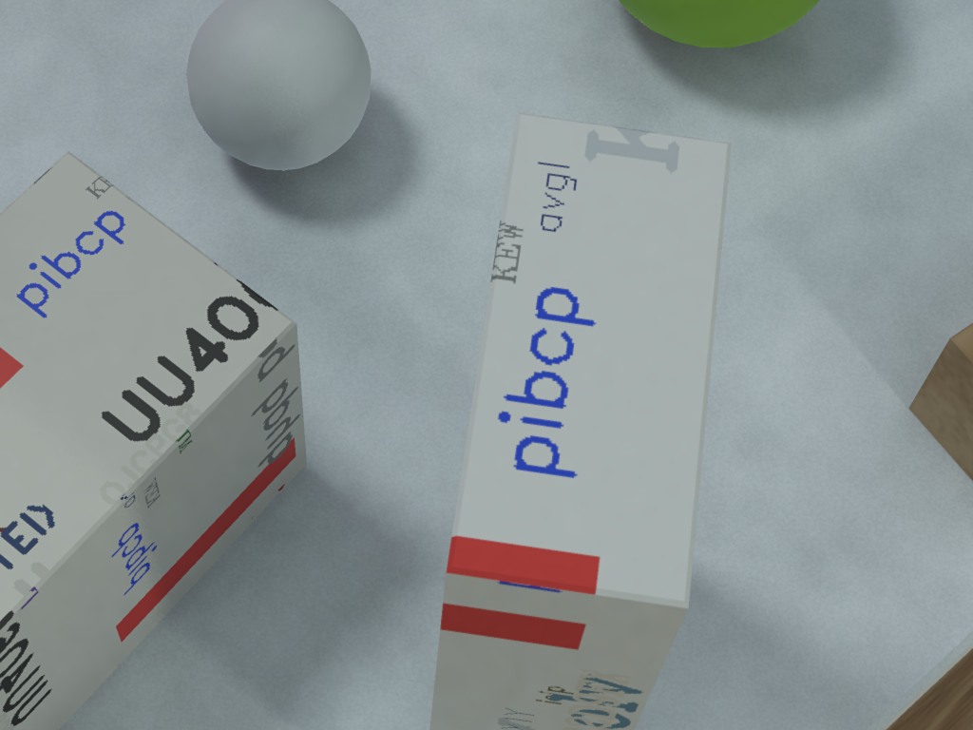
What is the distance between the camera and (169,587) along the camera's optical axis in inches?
17.85

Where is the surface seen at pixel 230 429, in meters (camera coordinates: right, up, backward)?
(-0.056, -0.014, -0.421)

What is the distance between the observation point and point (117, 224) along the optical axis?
42.3 cm

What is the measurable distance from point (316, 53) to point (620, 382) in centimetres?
20.7

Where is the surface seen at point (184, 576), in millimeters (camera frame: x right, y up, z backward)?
(-71, -50, -457)

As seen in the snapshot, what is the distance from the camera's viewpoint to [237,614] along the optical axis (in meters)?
0.47

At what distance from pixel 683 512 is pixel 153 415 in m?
0.15

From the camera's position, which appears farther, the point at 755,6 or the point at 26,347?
the point at 755,6

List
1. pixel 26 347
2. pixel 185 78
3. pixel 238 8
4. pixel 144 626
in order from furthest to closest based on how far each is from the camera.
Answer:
pixel 185 78
pixel 238 8
pixel 144 626
pixel 26 347

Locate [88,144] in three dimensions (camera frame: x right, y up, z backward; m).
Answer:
(-0.107, 0.059, -0.522)

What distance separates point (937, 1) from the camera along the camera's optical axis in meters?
0.56

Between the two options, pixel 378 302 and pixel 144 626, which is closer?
pixel 144 626

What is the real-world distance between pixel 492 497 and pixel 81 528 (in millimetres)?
127

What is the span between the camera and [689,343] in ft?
1.01

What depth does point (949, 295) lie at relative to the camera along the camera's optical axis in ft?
1.69

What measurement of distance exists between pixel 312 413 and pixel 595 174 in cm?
18.4

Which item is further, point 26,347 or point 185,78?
point 185,78

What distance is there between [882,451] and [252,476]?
16.1cm

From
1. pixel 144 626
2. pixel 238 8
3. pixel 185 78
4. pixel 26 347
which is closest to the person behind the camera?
pixel 26 347

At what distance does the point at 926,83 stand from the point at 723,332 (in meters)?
0.10

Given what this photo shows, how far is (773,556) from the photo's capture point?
480 mm

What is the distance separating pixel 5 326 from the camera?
0.41 m

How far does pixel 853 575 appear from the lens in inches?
18.85
